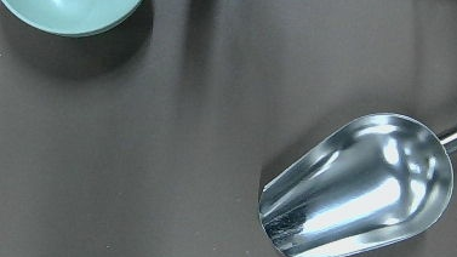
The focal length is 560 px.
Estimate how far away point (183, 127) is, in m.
0.47
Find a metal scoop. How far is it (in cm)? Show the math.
Pixel: (372, 186)
Edge pixels: (394, 114), (431, 223)
Size in the image = sqrt((431 - 394)^2 + (223 - 114)^2) = 115 px
Actual size ≈ 8.7 cm
Depth = focal length * actual size / size in the image = 560 * 8.7 / 115 = 42.4 cm
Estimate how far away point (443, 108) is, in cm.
47.2
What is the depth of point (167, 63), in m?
0.48
